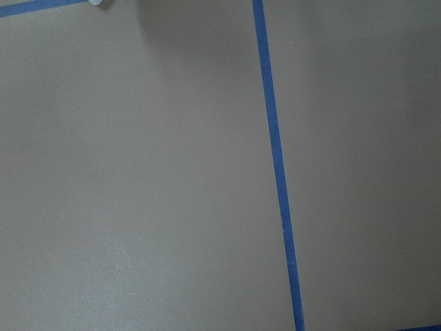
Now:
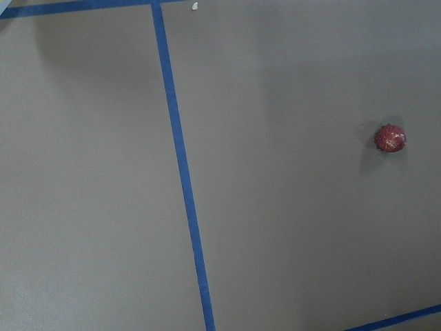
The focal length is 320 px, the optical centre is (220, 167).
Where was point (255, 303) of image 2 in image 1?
[345, 286]
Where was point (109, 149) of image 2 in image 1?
[204, 124]
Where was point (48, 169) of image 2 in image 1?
[147, 142]
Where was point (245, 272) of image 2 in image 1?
[336, 254]
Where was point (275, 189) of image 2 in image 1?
[374, 168]
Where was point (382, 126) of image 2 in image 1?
out of view
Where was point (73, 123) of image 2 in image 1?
[170, 98]
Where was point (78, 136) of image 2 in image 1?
[175, 110]
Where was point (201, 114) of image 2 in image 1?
[297, 87]
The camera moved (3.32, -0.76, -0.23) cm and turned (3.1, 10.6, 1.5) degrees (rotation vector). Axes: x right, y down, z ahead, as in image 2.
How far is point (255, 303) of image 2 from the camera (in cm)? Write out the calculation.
Same point in image 1: (345, 286)
Lens distortion: small
Corrected for the turn = (345, 286) rotated by (-3.1, -10.6, -1.5) degrees = (286, 297)
Parallax in x = 286 - 255 = 31 px
Pixels from centre = 286 - 220 = 66 px
Depth = (focal length · move right - pixels from centre · move ahead) / parallax = (320 · 3.32 - 66 · (-0.23)) / 31 = (1062.4 - (-15.18)) / 31 = 1077.58 / 31 = 34.8 cm
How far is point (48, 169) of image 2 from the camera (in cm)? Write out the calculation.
Same point in image 1: (147, 142)
Lens distortion: small
Corrected for the turn = (147, 142) rotated by (-3.1, -10.6, -1.5) degrees = (81, 161)
Parallax in x = 81 - 48 = 33 px
Pixels from centre = 81 - 220 = -139 px
Depth = (focal length · move right - pixels from centre · move ahead) / parallax = (320 · 3.32 - (-139) · (-0.23)) / 33 = (1062.4 - 31.97) / 33 = 1030.43 / 33 = 31.2 cm
